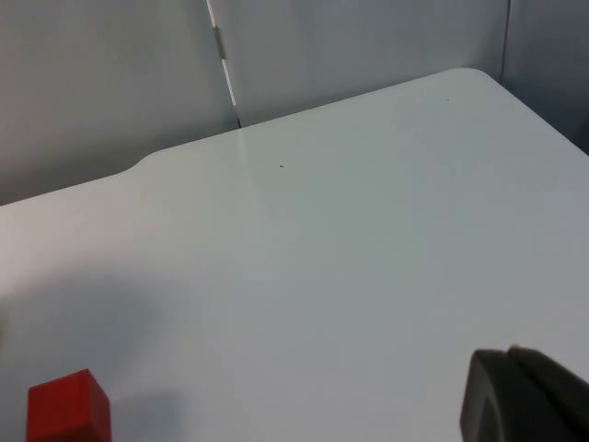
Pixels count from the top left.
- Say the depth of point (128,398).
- 48.3 cm
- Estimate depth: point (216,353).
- 50.3 cm
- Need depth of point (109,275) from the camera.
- 60.4 cm
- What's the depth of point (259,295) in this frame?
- 54.8 cm
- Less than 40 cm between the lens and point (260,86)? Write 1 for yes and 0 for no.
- 0
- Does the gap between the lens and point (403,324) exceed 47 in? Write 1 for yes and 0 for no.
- 0
